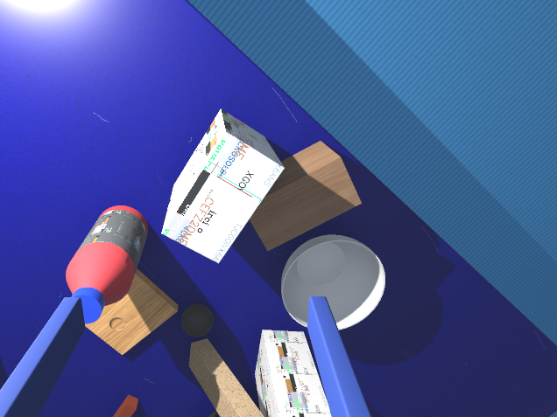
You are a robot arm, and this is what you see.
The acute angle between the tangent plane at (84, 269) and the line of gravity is 29°.
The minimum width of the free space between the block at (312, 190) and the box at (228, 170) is 0.006 m.
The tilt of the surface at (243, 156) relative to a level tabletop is 0°.
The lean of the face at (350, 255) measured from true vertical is 41°.
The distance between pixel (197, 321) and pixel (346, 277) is 0.208 m.
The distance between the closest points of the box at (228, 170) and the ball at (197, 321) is 0.134 m.
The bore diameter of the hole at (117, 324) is 0.021 m.
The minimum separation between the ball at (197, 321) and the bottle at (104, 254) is 0.104 m.
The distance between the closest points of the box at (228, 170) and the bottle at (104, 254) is 0.056 m.
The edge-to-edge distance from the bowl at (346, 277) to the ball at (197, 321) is 0.104 m.
